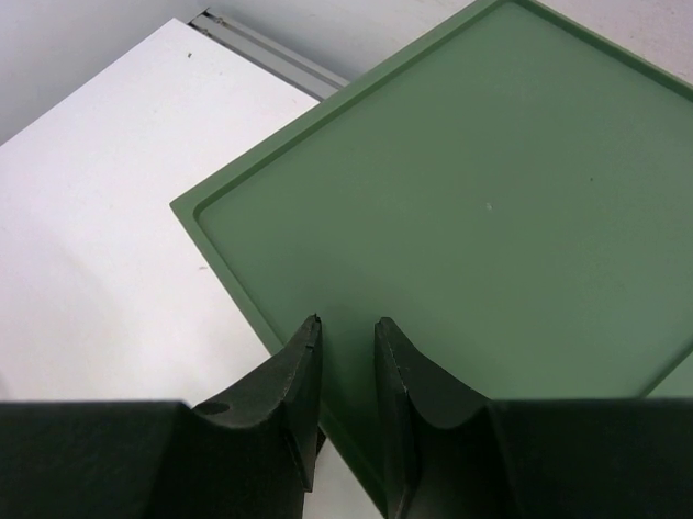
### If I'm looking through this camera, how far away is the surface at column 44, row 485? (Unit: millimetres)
Approximately 30 mm.

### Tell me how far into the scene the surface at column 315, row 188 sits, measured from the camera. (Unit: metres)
Approximately 0.183 m.

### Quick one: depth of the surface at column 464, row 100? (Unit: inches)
Approximately 7.6 in.

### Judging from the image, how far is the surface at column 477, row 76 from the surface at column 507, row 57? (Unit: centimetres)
Approximately 1.8 cm.

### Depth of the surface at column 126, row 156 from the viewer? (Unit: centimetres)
Approximately 51.9 cm.

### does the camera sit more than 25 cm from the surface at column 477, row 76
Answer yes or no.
No.

